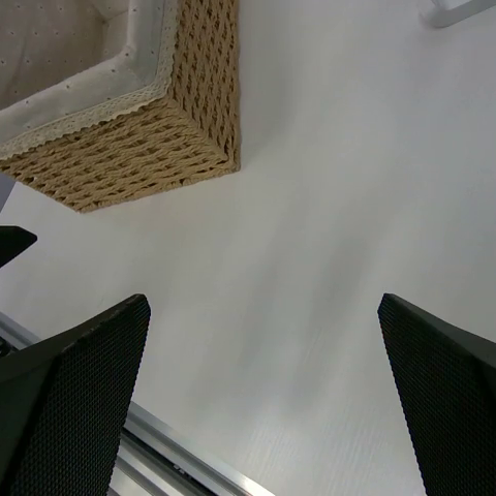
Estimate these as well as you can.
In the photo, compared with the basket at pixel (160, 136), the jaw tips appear lower.
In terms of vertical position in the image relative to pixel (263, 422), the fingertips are further up.
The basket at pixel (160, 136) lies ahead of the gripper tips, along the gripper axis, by 26 cm.
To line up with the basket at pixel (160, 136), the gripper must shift left.
